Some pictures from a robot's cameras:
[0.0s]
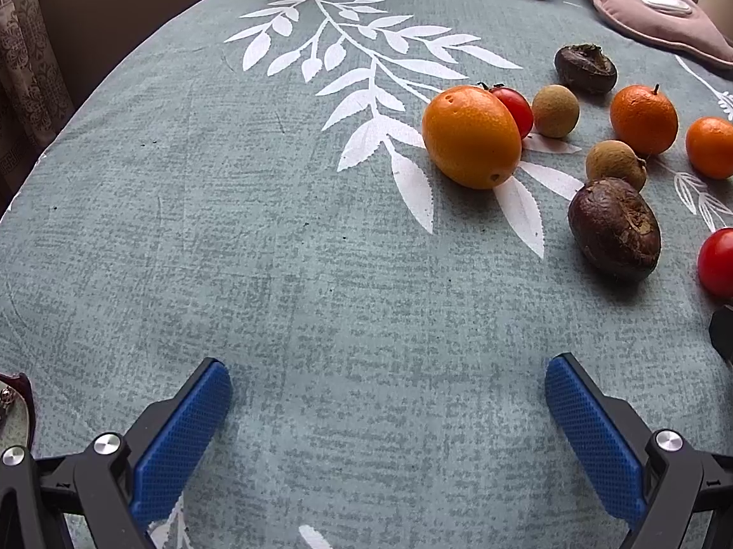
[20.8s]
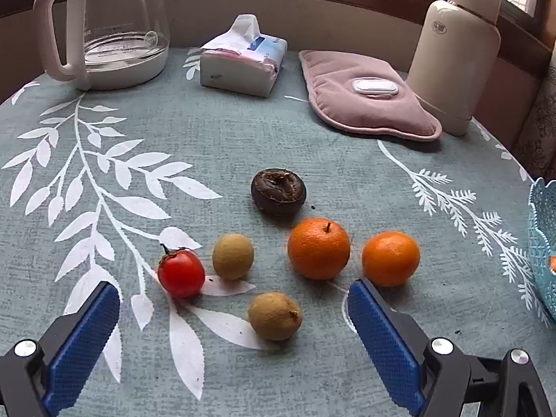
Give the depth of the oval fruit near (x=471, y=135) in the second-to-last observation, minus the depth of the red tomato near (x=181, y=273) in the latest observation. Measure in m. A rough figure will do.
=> -0.03 m
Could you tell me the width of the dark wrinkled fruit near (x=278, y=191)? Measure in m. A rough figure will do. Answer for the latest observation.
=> ~0.04 m
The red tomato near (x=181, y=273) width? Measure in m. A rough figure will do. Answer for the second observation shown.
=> ~0.03 m
